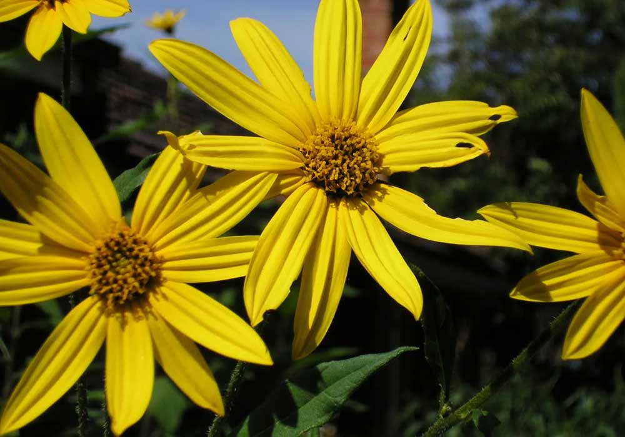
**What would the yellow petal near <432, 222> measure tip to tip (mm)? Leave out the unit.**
38

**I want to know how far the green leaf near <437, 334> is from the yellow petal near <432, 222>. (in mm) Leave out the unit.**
32

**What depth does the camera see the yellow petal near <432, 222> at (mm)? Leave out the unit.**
233

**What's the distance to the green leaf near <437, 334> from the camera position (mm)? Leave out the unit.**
251

